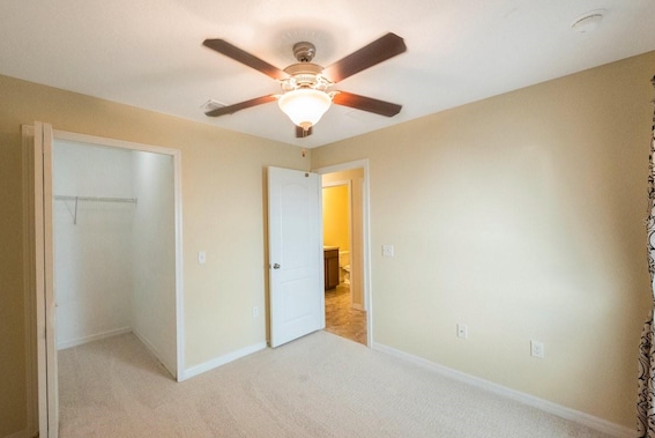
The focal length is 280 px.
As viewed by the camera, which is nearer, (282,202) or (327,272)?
(282,202)

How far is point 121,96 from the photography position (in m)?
2.09

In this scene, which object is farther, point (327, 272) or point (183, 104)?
point (327, 272)

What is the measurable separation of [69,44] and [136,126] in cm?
86

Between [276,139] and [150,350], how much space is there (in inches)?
112

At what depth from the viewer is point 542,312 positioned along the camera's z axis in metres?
2.14

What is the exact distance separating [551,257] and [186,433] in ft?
9.49

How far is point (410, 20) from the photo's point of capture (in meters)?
1.40

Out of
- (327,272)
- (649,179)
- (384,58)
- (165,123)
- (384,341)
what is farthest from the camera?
(327,272)

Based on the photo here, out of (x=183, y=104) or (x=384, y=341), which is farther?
(x=384, y=341)

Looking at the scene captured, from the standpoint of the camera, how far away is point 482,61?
180cm

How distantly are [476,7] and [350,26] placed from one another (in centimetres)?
59

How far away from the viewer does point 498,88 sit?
7.20 feet

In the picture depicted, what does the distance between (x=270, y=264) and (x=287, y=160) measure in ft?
4.33

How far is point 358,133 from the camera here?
3.19m

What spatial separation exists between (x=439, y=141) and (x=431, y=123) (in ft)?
0.66

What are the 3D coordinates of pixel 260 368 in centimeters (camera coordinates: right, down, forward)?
(-67, 148, 270)

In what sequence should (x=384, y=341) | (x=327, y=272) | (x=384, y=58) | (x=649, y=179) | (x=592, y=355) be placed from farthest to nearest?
(x=327, y=272), (x=384, y=341), (x=592, y=355), (x=649, y=179), (x=384, y=58)

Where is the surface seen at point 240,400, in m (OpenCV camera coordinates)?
(-0.71, 1.48, 2.21)

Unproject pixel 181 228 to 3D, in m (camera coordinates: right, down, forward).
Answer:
(-1.37, 0.09, 2.53)

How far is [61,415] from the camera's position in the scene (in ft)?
6.54

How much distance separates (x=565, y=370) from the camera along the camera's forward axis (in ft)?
6.74

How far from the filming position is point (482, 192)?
94.7 inches
